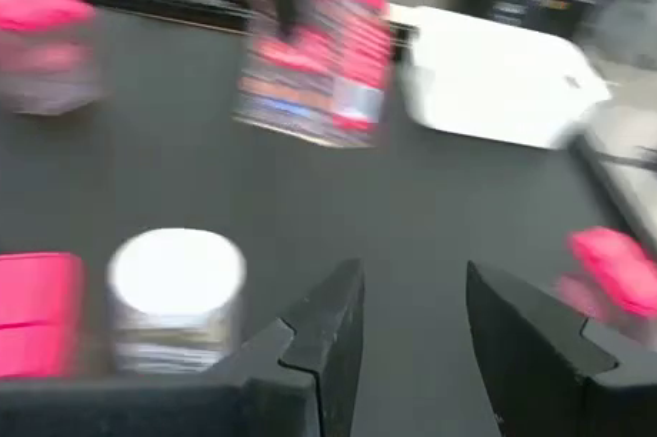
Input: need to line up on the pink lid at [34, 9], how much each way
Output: Approximately 10.4 inches left and 2.7 inches up.
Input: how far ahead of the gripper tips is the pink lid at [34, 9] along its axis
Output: Still 11.0 inches.
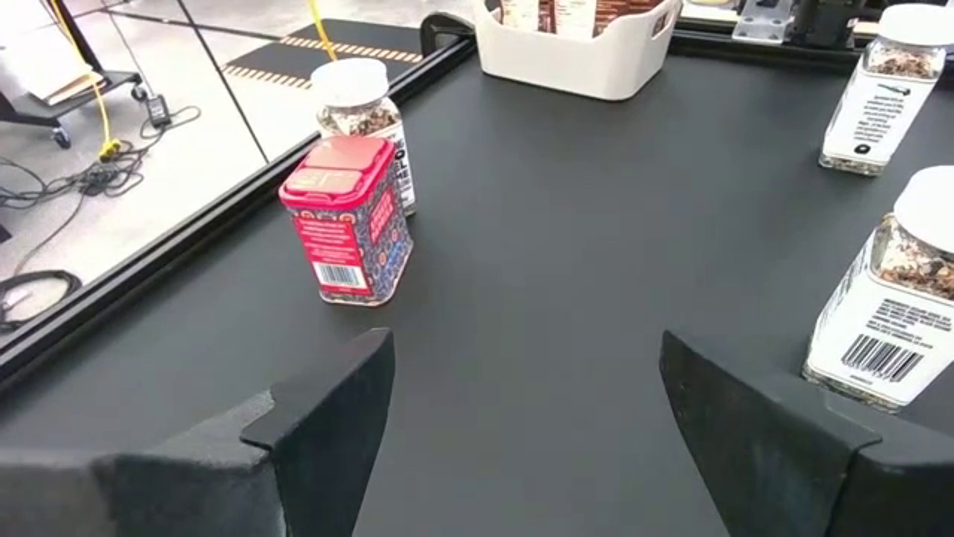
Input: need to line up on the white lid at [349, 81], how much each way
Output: Approximately 3.6 inches left and 2.6 inches up.
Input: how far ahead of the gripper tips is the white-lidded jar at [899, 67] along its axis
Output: Still 9.7 inches.
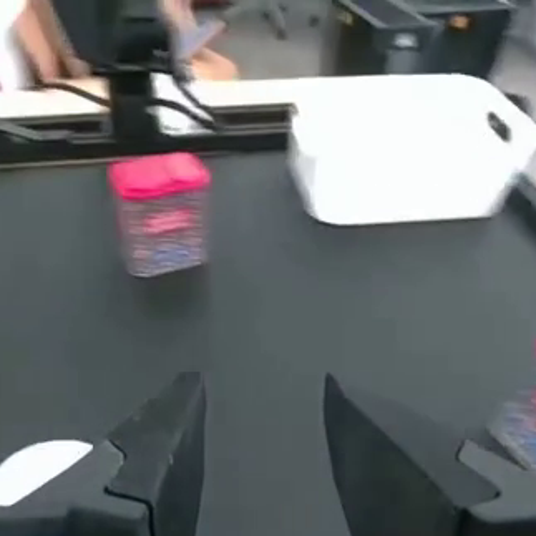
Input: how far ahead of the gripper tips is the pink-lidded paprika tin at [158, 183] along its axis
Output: Still 11.8 inches.
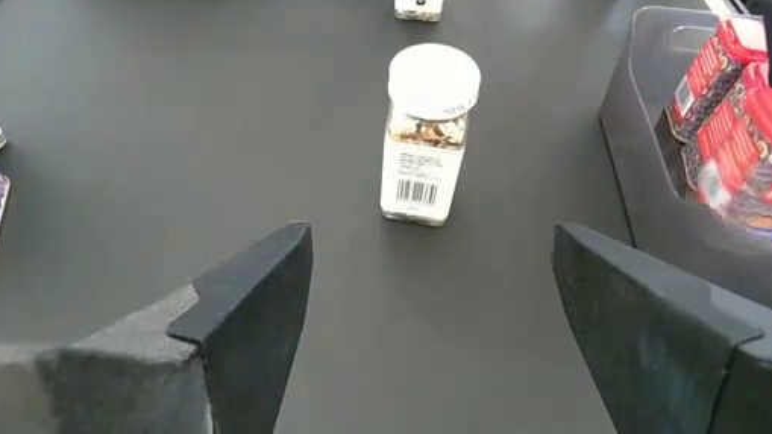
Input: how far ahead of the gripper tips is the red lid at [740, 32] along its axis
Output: Still 9.1 inches.
